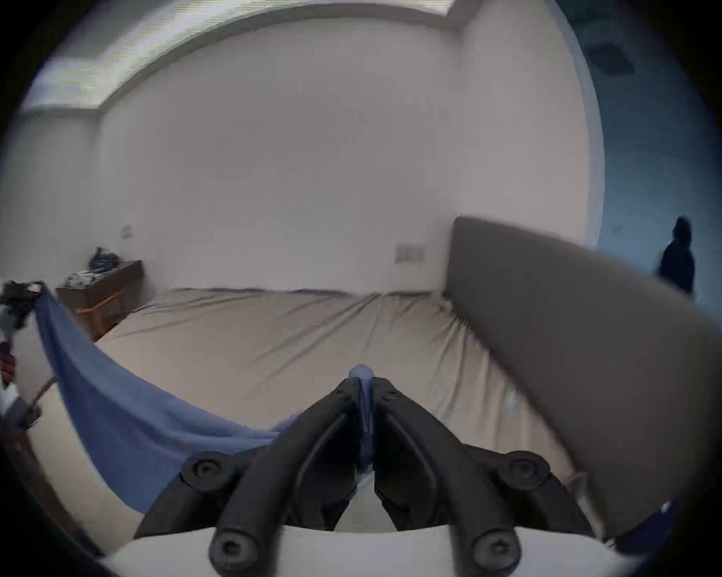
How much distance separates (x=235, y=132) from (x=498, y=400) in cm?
176.1

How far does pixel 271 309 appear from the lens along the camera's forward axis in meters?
1.06

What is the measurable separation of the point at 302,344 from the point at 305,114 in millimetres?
1181

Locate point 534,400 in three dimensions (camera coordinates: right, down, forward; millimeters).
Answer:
(555, 359, 495)

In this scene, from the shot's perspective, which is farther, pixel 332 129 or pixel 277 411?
pixel 332 129

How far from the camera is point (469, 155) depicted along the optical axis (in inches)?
41.03

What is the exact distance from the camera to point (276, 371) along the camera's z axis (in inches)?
26.20

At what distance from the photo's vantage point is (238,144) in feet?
3.14

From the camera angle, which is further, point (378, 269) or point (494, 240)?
point (378, 269)

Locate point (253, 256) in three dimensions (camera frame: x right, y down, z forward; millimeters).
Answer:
(-651, -195, 1214)

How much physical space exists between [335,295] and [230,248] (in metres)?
0.72

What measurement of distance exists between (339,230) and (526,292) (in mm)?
960

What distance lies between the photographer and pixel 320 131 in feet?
3.21

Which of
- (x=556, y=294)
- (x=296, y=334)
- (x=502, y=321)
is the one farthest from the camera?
(x=296, y=334)

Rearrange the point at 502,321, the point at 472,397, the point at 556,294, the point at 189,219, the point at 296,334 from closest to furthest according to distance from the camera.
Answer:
the point at 556,294
the point at 472,397
the point at 502,321
the point at 296,334
the point at 189,219

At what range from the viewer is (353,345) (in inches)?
32.94

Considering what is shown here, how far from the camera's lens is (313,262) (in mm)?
1252

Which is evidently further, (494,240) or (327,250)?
(327,250)

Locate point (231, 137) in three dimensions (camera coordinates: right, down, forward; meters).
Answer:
(-0.758, -0.883, 0.936)

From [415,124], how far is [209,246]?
1.43m

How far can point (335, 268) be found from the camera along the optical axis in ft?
4.17

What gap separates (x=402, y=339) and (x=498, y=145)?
112.6 cm

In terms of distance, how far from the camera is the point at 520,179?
32.15 inches
